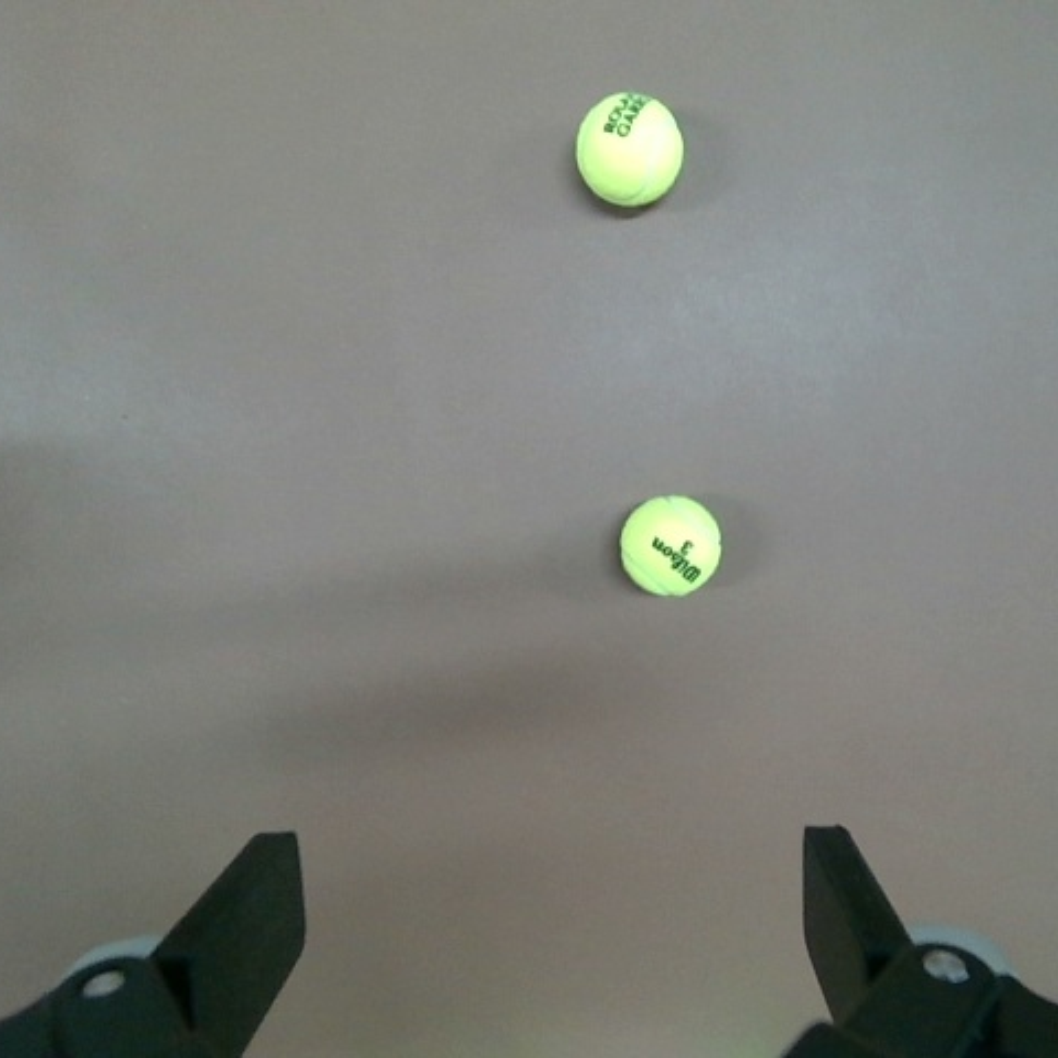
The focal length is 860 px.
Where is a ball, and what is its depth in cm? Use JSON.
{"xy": [631, 142], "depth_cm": 52.3}
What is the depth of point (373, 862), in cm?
65.9
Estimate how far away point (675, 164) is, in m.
0.55
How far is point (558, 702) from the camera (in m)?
0.64
